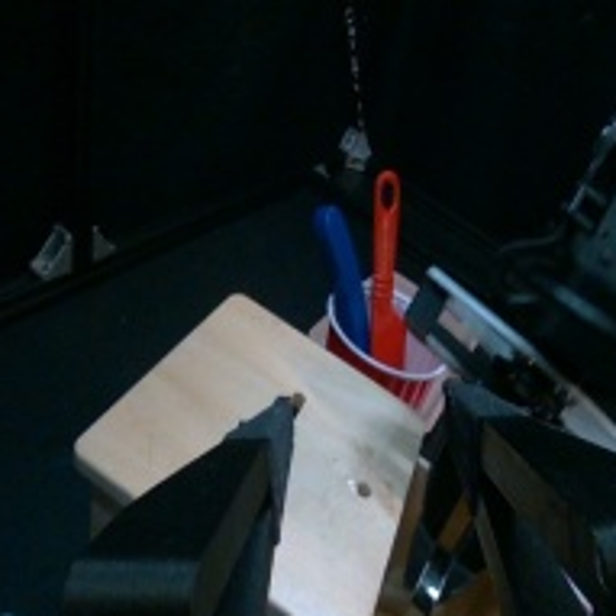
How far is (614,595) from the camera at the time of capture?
6.6cm

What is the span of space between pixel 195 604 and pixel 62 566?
0.981 ft

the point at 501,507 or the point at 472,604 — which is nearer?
the point at 501,507

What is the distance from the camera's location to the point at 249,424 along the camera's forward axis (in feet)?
0.409

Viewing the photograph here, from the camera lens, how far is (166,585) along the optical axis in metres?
0.072

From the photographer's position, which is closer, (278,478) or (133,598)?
(133,598)

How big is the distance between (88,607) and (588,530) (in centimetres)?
7.2

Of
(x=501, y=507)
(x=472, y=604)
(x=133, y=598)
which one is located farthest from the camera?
(x=472, y=604)

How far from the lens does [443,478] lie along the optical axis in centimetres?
28.7

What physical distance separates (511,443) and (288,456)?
67 mm

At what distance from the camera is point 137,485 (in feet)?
0.777

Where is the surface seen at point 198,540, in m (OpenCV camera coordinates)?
(-0.017, 0.027, 0.079)

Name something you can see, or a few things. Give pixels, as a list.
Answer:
- box [227,404]

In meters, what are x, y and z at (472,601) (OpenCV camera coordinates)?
(0.105, 0.141, 0.308)

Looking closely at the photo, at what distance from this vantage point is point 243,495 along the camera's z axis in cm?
9.7

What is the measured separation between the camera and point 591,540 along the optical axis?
0.069 m

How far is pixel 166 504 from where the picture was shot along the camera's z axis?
0.293 ft
